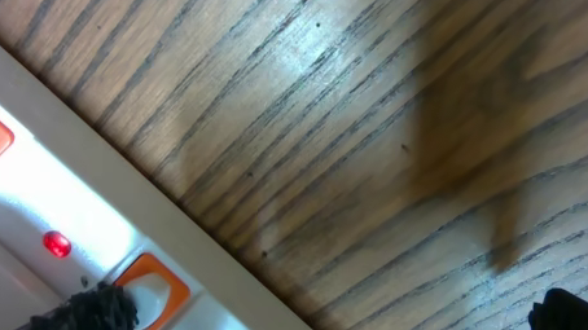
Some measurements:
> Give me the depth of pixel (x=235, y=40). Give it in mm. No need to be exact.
103 mm
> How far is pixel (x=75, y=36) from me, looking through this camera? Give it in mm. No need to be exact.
112 mm
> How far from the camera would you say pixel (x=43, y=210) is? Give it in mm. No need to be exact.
103 mm
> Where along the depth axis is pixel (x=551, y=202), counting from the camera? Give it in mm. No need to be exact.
98 mm
